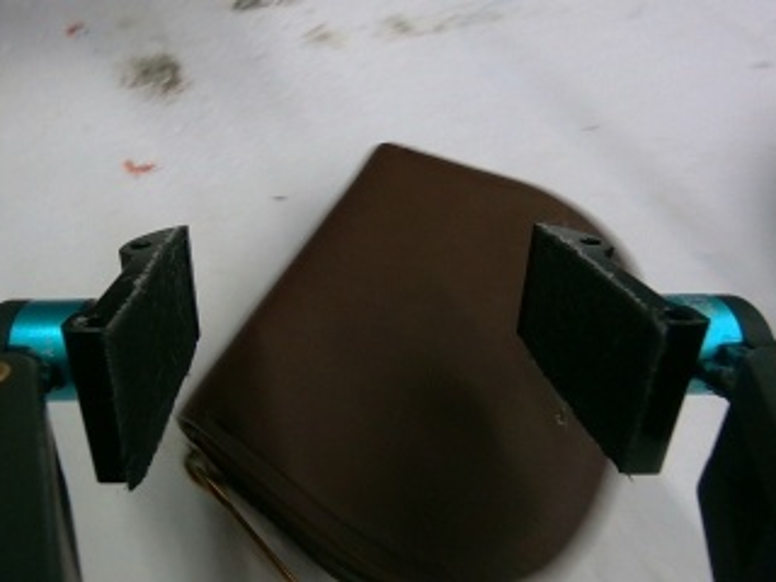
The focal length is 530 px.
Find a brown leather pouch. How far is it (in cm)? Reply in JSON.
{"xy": [377, 418], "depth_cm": 10.9}
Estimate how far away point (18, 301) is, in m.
0.085
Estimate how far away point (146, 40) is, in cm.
23.1
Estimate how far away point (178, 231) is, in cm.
10.2
